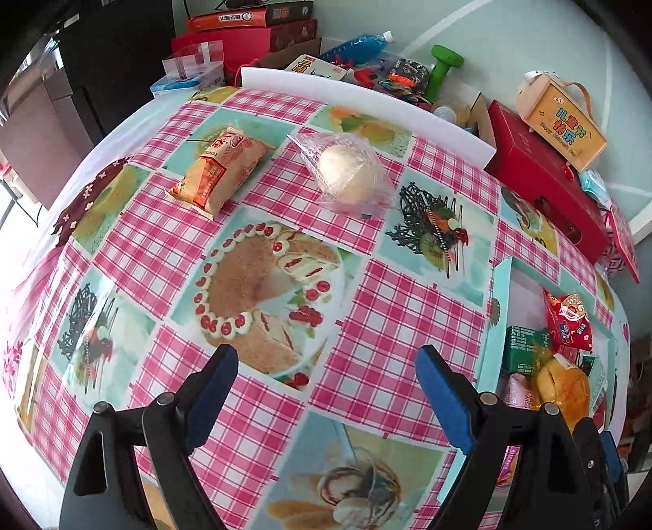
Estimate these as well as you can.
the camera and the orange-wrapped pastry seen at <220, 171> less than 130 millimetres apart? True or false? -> false
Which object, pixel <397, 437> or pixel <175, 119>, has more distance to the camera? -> Pixel <175, 119> sits farther back.
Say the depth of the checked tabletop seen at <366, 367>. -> It's roughly 170 millimetres from the lens.
